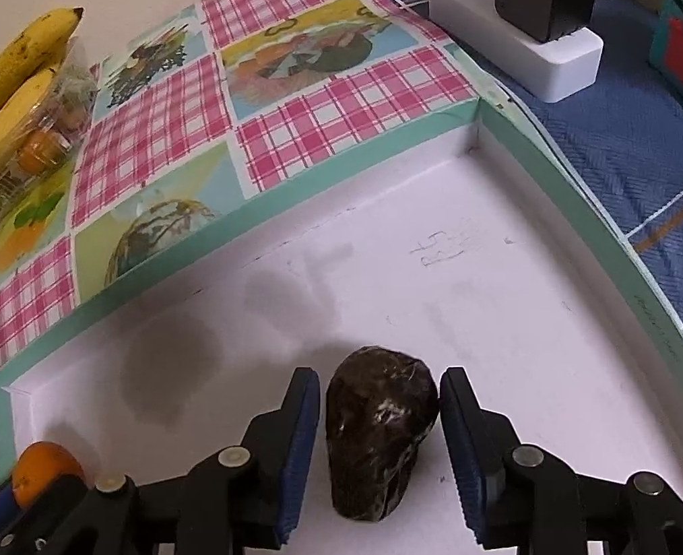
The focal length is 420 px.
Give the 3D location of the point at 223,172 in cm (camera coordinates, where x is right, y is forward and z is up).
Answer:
(-6.0, 19.9, 5.3)

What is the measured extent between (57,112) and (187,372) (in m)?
0.24

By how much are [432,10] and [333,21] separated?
0.07 m

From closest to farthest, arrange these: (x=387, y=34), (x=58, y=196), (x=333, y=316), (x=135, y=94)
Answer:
(x=333, y=316)
(x=387, y=34)
(x=58, y=196)
(x=135, y=94)

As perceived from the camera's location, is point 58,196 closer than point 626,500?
No

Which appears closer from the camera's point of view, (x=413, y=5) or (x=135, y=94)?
(x=413, y=5)

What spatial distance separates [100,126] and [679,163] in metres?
0.38

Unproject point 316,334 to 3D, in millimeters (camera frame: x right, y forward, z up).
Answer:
(-10, 157, -22)

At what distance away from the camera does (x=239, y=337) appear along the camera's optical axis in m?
0.17

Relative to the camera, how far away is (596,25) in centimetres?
20.2

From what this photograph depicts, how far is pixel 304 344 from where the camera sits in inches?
6.17

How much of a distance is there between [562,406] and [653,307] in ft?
0.15

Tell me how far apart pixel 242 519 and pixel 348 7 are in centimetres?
30.9

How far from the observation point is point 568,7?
0.14m

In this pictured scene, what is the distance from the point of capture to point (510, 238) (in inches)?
6.04

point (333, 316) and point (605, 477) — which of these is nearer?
point (605, 477)

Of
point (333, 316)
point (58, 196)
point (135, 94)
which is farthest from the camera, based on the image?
point (135, 94)

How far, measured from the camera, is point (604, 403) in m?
0.12

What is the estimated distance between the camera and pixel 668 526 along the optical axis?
47 mm

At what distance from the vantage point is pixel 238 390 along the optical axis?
6.12 inches

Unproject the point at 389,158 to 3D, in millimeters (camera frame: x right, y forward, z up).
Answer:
(19, 162, 48)

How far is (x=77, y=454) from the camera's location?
0.528 feet

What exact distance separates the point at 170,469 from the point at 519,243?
0.17 metres
